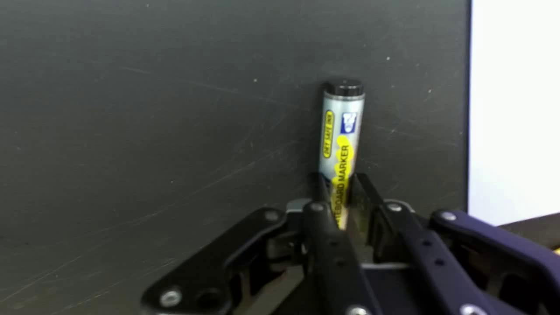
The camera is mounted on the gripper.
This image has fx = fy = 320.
Please determine how far apart the black marker at [343, 127] and the surface at [14, 49] are. Answer in millimeters.
Answer: The distance is about 154 mm.
Checking: how far is the black marker at [343, 127] from my camera right now? Answer in millimeters.
Answer: Depth: 153 mm.
Would the surface at [48, 181] be more than 70 mm from the camera in this shot? True or false?
Answer: True.
Check whether the distance from the camera to the surface at [14, 49] is below 90 mm. True or false?
Answer: False.
Quick one: how much further out is the surface at [376, 17] than the surface at [321, 216]? Answer in millimeters.
Answer: Just about 29 mm.
I want to know how far the surface at [172, 50] is from the camera. Answer in millimeters.
Answer: The camera is 149 mm from the surface at [172, 50].
How much distance separates the camera from the surface at [334, 189]? Answer in millimeters.
Answer: The camera is 167 mm from the surface at [334, 189].
Please compute the straight-line distance between the surface at [172, 50] and the surface at [240, 76]. Answer in millimeters.
Answer: Straight line: 33 mm.
